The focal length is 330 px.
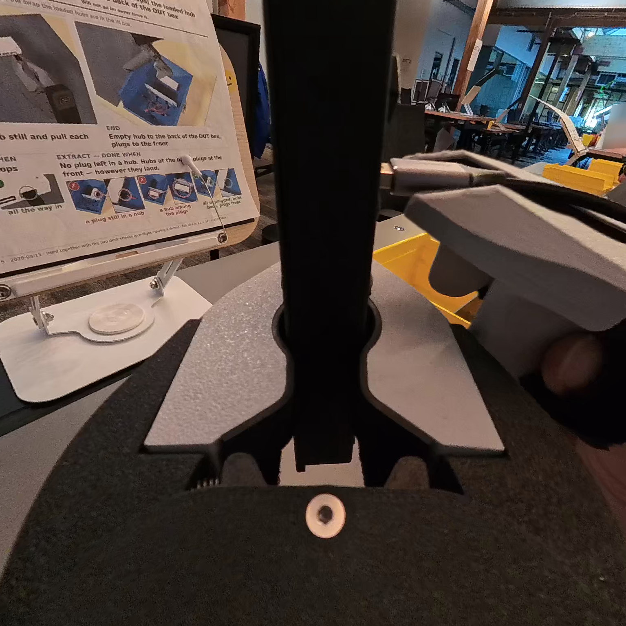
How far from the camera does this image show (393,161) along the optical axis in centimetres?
9.4

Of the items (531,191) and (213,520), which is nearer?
(213,520)

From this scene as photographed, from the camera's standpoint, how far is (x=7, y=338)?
0.41m

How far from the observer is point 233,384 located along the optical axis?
0.08 metres

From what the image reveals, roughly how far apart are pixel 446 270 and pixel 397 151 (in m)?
1.45

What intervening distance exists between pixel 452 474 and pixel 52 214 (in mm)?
346

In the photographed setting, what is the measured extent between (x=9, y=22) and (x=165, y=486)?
36.8cm

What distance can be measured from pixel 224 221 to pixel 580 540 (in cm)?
38.7

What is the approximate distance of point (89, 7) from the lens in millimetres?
271

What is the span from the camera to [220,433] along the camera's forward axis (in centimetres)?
6.7

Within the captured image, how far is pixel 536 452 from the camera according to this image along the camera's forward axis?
63 millimetres

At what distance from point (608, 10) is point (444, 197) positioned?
23.871 ft

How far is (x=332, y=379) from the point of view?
94mm

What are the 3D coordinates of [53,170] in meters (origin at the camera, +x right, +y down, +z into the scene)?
(-0.215, -0.121, 0.277)

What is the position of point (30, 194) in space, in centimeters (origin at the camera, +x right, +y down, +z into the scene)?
(-22.7, -9.7, 27.0)

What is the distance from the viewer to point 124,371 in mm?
391

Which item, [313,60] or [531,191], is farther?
[531,191]

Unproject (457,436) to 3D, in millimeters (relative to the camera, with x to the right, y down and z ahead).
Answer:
(29, 24, 66)

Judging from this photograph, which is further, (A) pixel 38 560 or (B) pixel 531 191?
(B) pixel 531 191

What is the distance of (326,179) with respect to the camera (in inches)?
2.40

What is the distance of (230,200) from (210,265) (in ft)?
0.75
